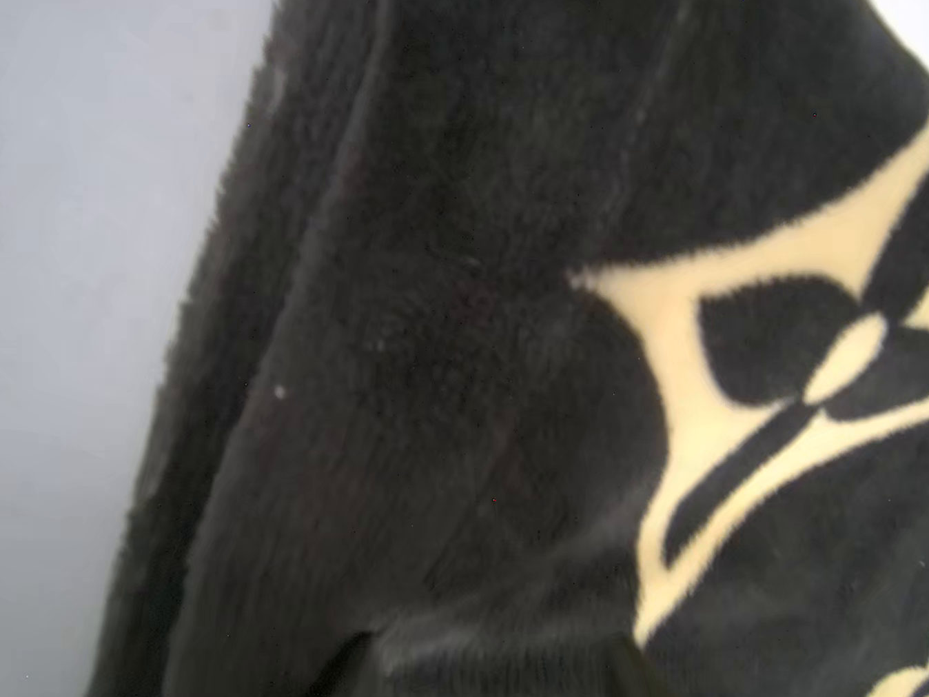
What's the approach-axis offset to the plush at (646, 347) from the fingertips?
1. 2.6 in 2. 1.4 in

2.

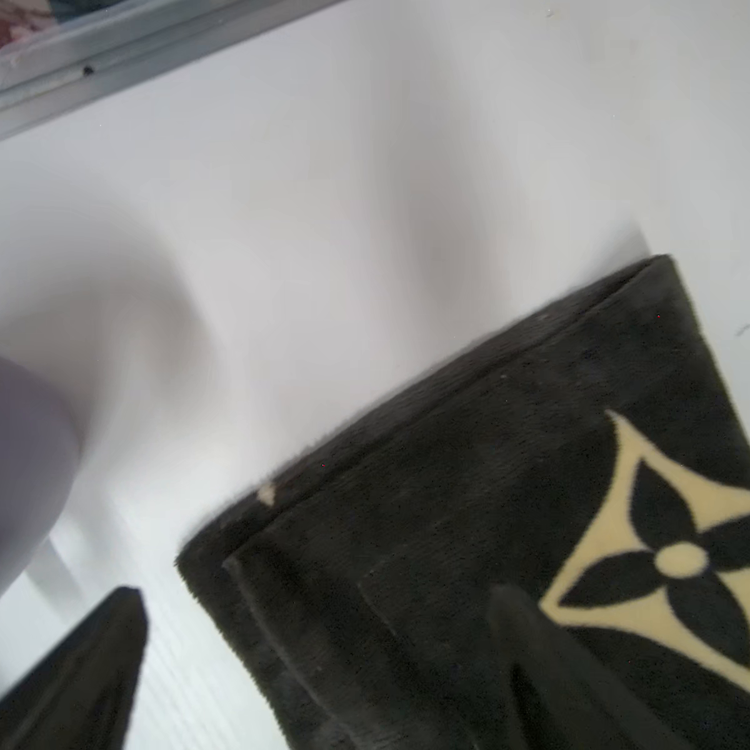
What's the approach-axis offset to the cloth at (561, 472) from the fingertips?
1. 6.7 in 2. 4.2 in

2.

